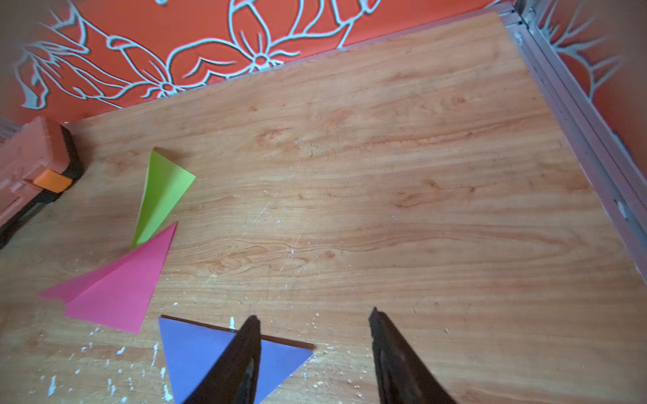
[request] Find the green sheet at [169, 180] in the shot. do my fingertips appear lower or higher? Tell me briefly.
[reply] The fingertips are lower in the shot.
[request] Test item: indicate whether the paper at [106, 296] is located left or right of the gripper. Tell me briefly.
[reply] Left, as far as I can tell.
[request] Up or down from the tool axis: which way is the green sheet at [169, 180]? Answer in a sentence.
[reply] It's down in the gripper's frame.
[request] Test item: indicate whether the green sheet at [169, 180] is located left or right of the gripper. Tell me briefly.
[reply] Left, as far as I can tell.
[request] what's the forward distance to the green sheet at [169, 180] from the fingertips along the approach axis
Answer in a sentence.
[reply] I'd say 29.5 cm.
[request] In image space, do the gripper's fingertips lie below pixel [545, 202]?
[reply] Yes.
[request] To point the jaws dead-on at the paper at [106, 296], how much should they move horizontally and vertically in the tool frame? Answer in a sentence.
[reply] Move 30.1 cm left and 17.3 cm down.
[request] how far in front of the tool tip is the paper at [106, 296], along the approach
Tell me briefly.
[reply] 16.4 cm along the approach axis.
